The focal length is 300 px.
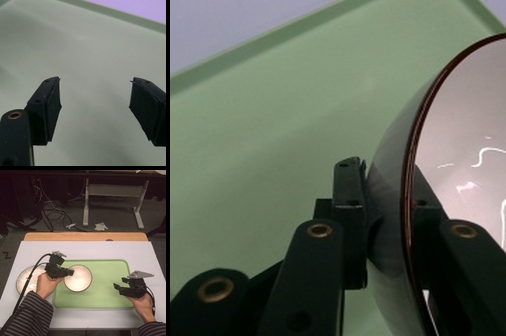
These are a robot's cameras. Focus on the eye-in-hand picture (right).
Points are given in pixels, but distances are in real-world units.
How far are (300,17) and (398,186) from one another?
217mm

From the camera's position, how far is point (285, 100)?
229 millimetres

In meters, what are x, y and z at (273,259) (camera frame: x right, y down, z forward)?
(-0.040, 0.057, 0.189)

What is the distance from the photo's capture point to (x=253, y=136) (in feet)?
0.697

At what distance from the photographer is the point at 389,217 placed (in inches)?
3.20

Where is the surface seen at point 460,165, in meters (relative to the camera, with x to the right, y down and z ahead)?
(0.068, -0.001, 0.167)

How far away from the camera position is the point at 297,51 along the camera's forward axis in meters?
0.247

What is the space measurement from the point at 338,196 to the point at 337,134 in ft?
0.481

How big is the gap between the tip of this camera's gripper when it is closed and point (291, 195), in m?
0.102

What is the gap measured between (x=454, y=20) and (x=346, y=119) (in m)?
0.179

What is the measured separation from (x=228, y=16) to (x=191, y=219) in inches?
6.42

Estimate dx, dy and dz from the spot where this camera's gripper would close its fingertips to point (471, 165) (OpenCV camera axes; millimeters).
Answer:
(63, -9, 55)

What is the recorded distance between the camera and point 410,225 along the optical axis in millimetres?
74

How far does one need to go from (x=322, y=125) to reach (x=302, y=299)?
7.27 inches

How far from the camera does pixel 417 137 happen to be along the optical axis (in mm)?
81

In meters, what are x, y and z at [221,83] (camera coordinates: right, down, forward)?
(-0.084, -0.061, 0.220)

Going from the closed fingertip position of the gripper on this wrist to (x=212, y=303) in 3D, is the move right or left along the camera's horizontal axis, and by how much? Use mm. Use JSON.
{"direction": "left", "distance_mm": 35}

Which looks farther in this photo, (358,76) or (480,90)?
(358,76)

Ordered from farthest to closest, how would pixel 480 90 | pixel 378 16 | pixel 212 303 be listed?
pixel 378 16 > pixel 480 90 > pixel 212 303

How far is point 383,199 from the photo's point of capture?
0.086m

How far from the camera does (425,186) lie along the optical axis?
0.294 feet

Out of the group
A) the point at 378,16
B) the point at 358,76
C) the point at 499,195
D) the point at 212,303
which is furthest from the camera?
the point at 378,16

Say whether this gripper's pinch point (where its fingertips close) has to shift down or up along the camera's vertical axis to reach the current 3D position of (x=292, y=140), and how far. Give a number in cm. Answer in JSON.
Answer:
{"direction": "up", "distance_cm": 2.7}

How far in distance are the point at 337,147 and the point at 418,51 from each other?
0.134 metres

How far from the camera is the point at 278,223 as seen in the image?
0.646 ft

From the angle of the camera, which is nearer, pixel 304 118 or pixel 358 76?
pixel 304 118
